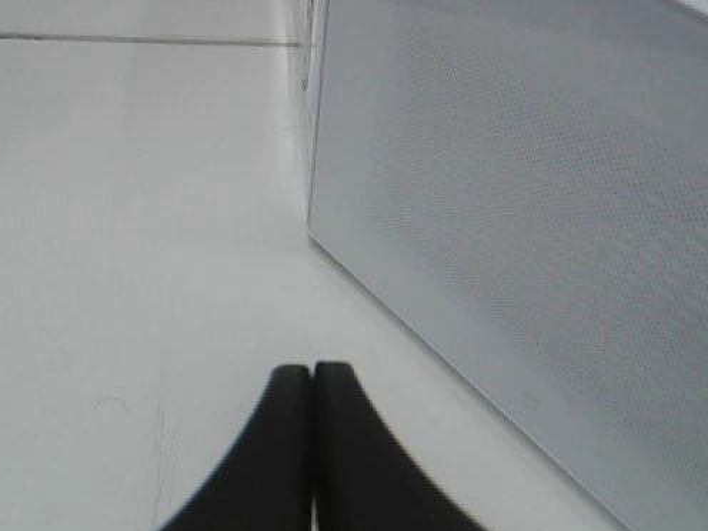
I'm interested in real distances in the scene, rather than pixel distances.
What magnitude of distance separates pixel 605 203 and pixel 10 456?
1.007 feet

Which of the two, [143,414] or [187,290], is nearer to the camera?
[143,414]

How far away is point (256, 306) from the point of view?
1.414ft

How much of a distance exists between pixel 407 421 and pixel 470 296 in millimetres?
79

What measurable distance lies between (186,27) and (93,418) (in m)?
0.39

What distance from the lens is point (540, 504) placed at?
14.44 inches

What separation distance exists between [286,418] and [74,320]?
35.2cm

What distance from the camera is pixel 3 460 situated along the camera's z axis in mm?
355

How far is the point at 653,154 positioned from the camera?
0.823ft

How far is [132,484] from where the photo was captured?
0.35m

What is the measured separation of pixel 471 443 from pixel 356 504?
0.32 meters

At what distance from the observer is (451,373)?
0.41m

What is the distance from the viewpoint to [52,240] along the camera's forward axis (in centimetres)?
45.1

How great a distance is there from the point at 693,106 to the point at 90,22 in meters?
0.54

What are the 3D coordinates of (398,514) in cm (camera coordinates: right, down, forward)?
(0.5, 2.6, 7.6)

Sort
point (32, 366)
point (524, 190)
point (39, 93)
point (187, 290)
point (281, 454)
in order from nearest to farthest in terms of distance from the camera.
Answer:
point (281, 454)
point (524, 190)
point (32, 366)
point (187, 290)
point (39, 93)

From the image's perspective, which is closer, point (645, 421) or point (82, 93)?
point (645, 421)

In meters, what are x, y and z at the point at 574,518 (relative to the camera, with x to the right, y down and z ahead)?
(0.109, 0.126, 0.364)

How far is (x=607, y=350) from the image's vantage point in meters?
0.31

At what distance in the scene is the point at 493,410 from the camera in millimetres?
400

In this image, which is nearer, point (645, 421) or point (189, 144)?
point (645, 421)

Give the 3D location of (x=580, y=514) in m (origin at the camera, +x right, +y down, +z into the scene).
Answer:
(0.112, 0.124, 0.366)

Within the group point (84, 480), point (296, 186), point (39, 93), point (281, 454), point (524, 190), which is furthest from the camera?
point (39, 93)
